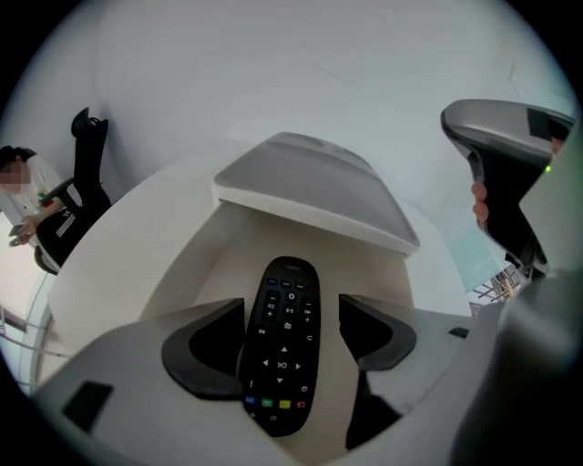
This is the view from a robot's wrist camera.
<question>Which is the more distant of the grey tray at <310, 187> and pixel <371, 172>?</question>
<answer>pixel <371, 172></answer>
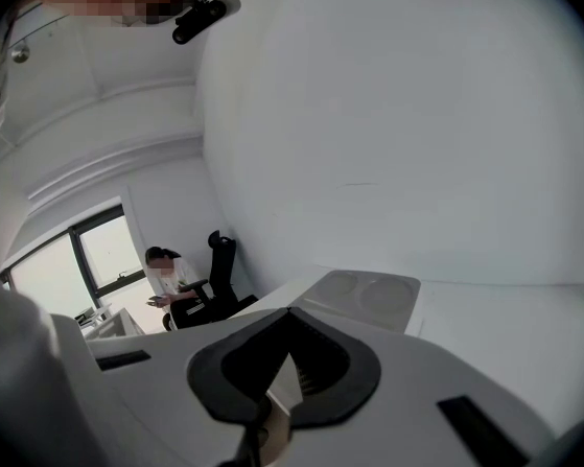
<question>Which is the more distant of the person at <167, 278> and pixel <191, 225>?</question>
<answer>pixel <191, 225></answer>
